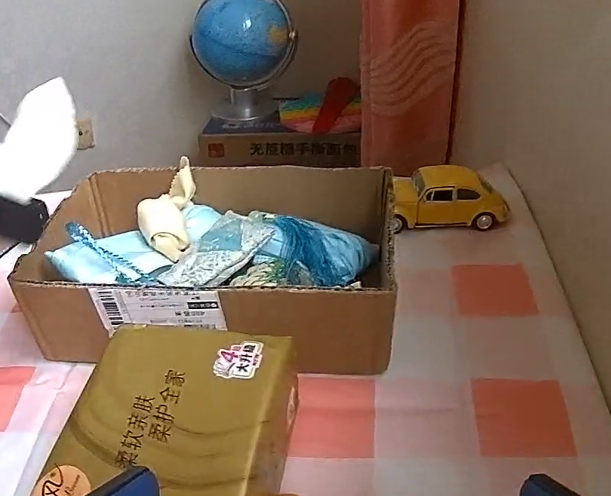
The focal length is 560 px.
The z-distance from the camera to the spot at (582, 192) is 0.36 meters.
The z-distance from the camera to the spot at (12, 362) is 0.35 meters.
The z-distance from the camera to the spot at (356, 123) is 1.09 meters.
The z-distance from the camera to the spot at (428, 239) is 0.44 meters.
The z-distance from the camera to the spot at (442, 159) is 0.92 meters.
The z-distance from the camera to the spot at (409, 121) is 0.88 meters.
